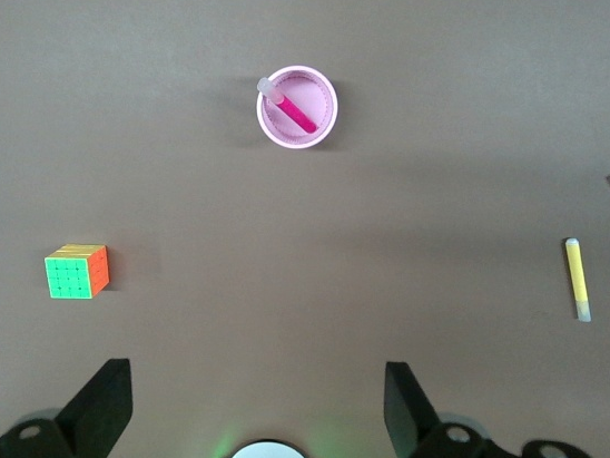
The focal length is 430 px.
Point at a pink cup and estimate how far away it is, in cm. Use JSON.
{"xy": [302, 85], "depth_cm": 55.6}
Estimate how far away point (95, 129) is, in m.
0.587
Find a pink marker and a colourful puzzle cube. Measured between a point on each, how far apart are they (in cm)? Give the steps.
Pink marker: pixel (265, 86), depth: about 46.0 cm
Colourful puzzle cube: pixel (77, 269), depth: about 57.9 cm
Offset in the image plane: about 33.2 cm
Depth offset = 57.9 - 46.0 = 11.9 cm
Total distance = sqrt(offset in the image plane^2 + depth offset^2) = sqrt(33.2^2 + 11.9^2) = 35.3 cm
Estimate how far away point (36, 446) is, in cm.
9.9
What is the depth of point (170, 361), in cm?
68.1
